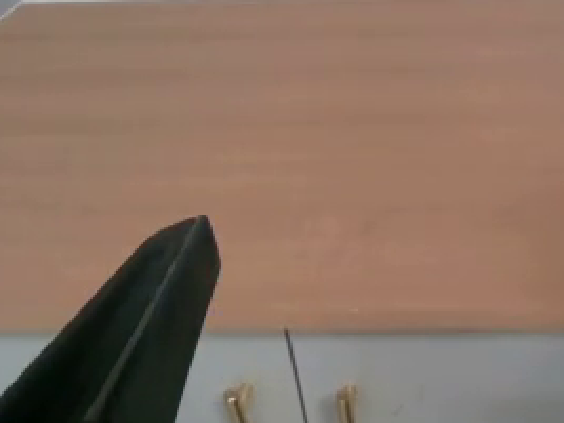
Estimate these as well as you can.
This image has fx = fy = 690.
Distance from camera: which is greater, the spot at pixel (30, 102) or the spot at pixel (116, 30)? the spot at pixel (116, 30)
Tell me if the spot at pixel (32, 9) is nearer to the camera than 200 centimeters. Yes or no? yes
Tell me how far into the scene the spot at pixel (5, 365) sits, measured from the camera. 52.3 centimeters
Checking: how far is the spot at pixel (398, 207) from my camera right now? 52.4 centimeters
